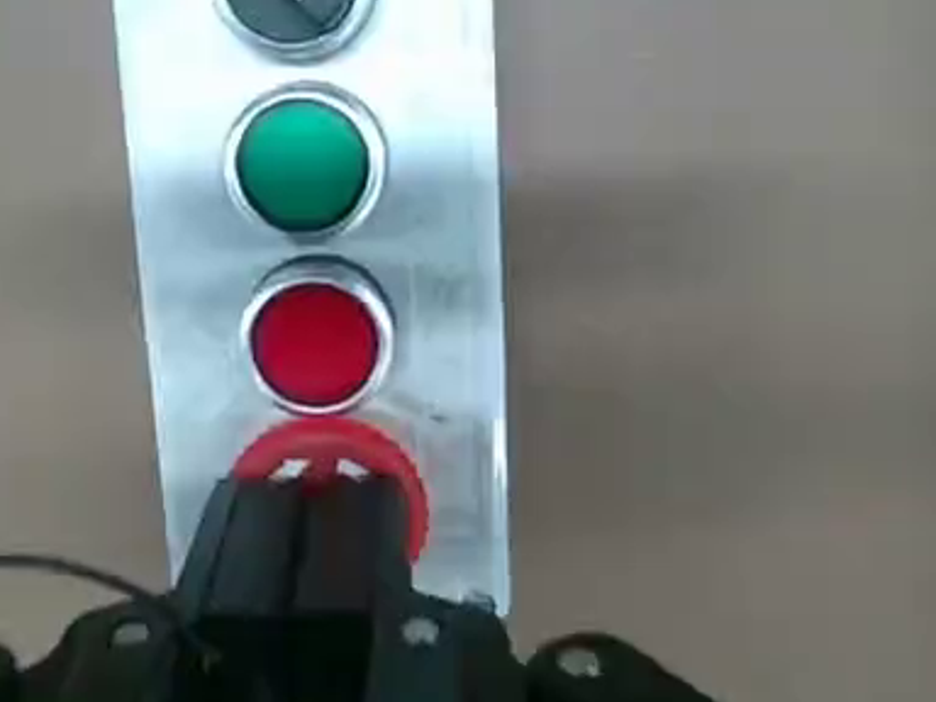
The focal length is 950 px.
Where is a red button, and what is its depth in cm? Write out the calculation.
Location: (315, 340)
Endpoints: (252, 347), (381, 347)
Size in the image = 381 - 252 = 129 px
Actual size ≈ 2.4 cm
Depth = focal length * actual size / size in the image = 950 * 2.4 / 129 = 17.7 cm
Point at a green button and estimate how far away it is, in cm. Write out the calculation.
Location: (303, 164)
Endpoints: (235, 165), (369, 165)
Size in the image = 369 - 235 = 134 px
Actual size ≈ 2.4 cm
Depth = focal length * actual size / size in the image = 950 * 2.4 / 134 = 17.0 cm
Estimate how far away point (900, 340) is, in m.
0.25
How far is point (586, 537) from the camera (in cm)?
26.0
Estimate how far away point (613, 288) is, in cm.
24.8
